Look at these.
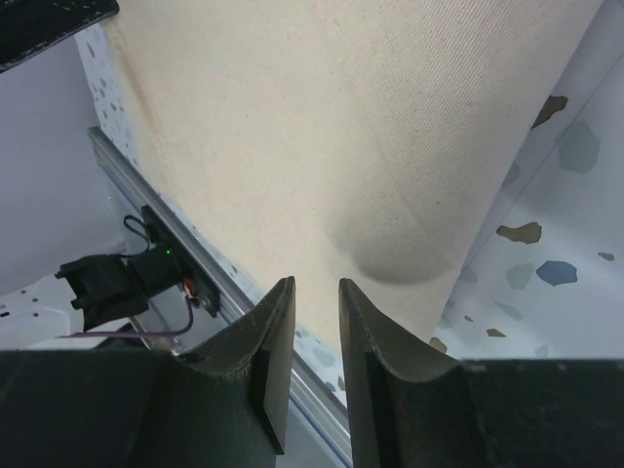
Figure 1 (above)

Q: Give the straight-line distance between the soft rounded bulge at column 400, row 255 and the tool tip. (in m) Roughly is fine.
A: Approx. 0.03 m.
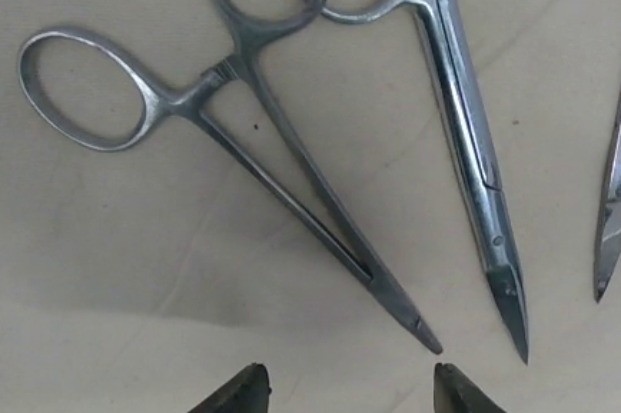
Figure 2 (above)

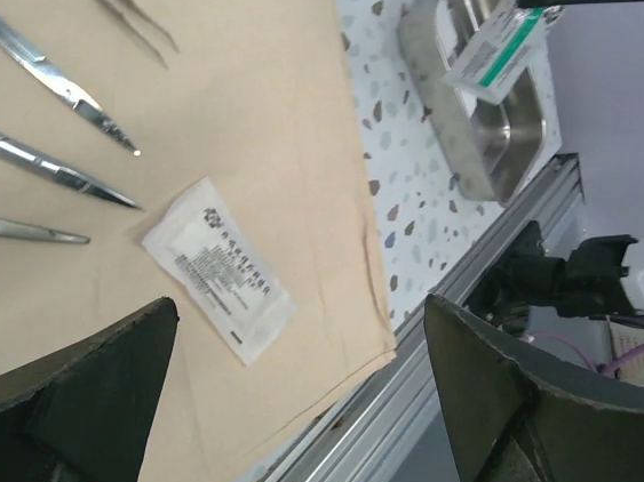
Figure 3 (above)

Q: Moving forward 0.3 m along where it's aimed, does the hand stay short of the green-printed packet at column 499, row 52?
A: No.
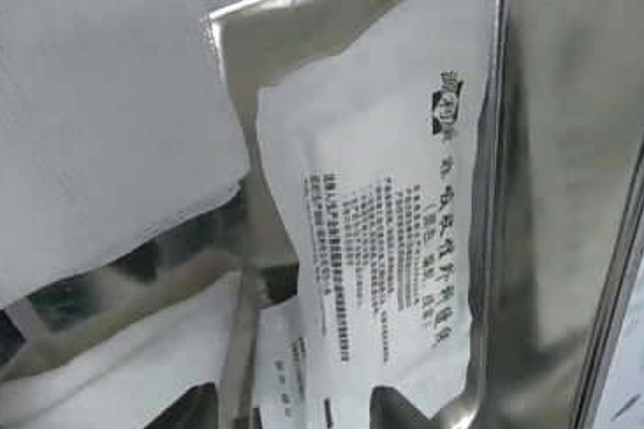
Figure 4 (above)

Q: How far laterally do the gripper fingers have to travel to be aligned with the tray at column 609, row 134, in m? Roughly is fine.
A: 0.06 m to the right.
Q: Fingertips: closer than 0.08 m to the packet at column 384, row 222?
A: Yes.
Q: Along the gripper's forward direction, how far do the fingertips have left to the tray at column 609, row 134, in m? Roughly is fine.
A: Approx. 0.03 m.
